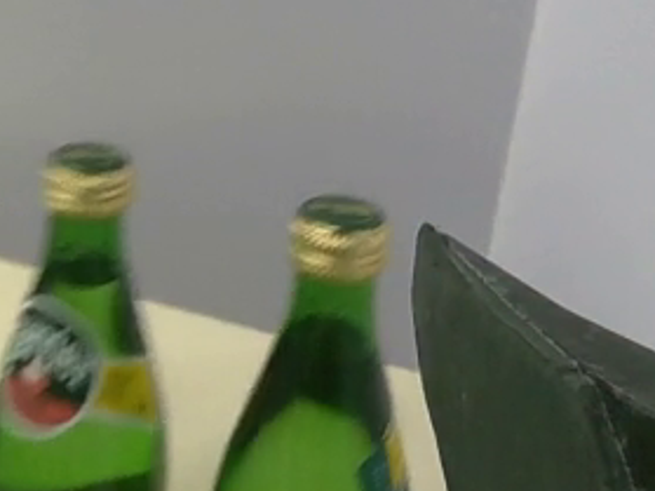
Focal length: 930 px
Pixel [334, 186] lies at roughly 67.5 cm from the camera.
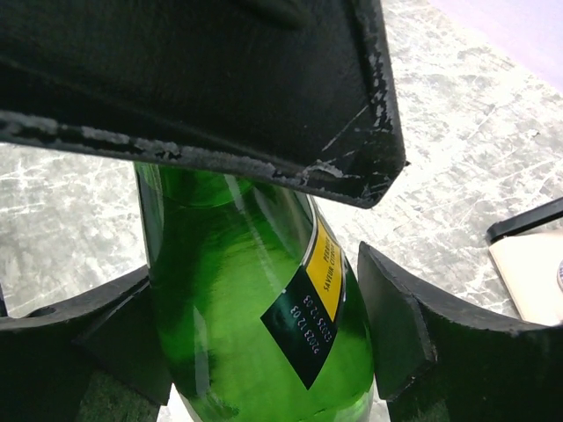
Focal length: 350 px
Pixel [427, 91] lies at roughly 46.9 cm from the camera.
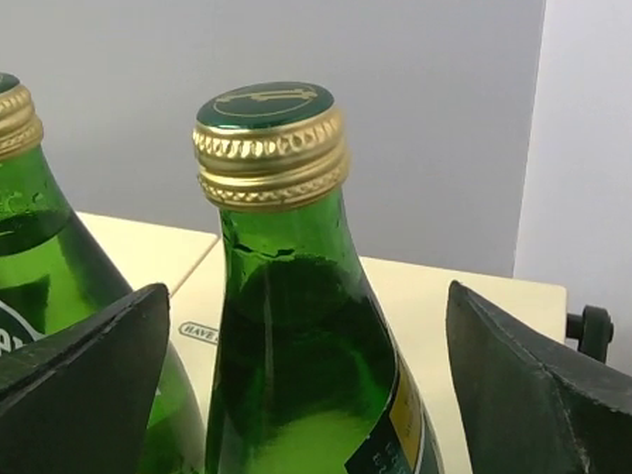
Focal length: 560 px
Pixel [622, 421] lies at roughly 6.1 cm from the camera.
